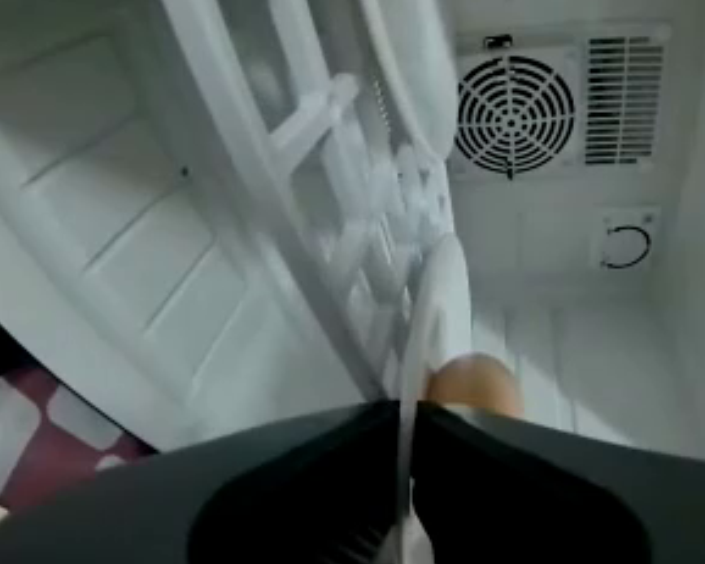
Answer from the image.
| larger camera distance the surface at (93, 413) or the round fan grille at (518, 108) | The surface at (93, 413) |
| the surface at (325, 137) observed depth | 0.09 metres |
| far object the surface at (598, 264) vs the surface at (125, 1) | The surface at (598, 264) |
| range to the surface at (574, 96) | 0.18 metres |
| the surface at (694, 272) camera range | 0.19 metres |
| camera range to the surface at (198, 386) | 0.30 metres |
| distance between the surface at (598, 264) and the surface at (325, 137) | 0.28 metres |
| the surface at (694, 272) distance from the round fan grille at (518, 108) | 0.17 metres |
